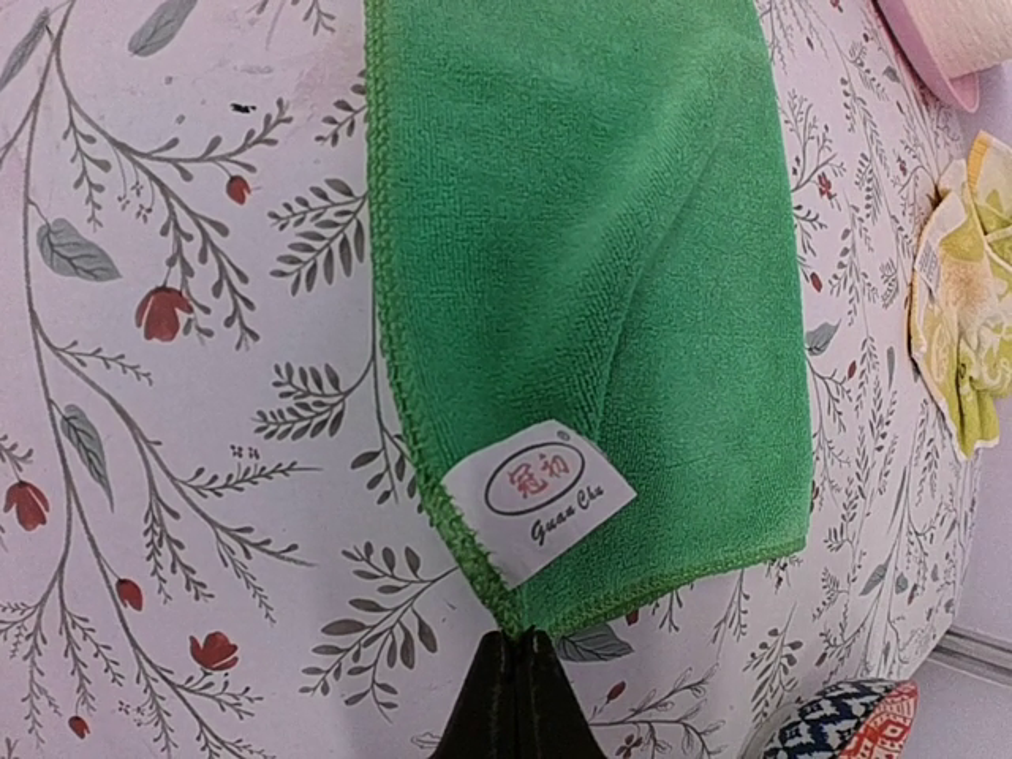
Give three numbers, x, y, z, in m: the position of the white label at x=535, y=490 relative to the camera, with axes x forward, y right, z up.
[0.120, 0.006, -0.026]
